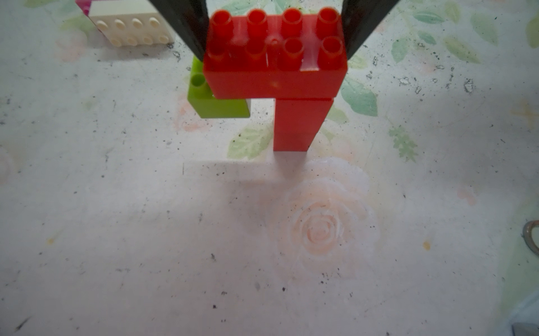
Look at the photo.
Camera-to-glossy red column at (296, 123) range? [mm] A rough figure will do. The depth is 130 mm.
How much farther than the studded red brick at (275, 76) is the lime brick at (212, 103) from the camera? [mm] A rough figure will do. The gap is 24 mm.
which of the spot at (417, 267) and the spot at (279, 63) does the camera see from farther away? The spot at (417, 267) is farther.
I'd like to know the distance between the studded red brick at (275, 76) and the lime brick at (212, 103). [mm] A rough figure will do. It's about 44 mm.
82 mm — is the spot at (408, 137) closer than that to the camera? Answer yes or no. no
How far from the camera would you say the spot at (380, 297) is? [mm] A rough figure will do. The spot at (380, 297) sits about 144 mm away.
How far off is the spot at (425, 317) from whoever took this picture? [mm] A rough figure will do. About 141 mm from the camera.
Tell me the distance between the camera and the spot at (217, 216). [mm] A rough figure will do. The camera is 157 mm from the spot at (217, 216).
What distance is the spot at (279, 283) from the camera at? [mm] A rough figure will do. 144 mm, roughly.
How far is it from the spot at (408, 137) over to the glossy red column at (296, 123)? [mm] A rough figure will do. They're about 126 mm apart.
